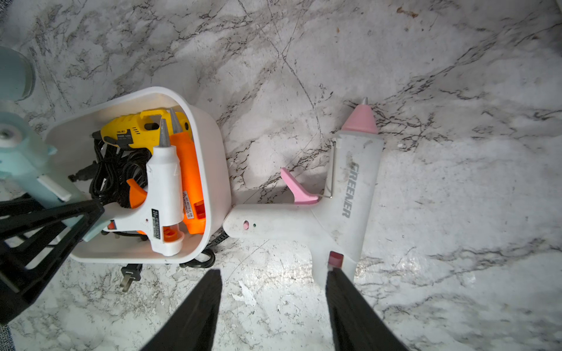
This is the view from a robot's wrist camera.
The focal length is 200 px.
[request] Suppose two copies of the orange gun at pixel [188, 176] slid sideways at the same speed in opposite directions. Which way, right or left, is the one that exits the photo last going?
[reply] right
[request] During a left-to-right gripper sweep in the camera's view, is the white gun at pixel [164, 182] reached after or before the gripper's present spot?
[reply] before
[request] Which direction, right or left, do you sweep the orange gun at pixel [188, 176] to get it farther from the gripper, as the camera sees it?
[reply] left
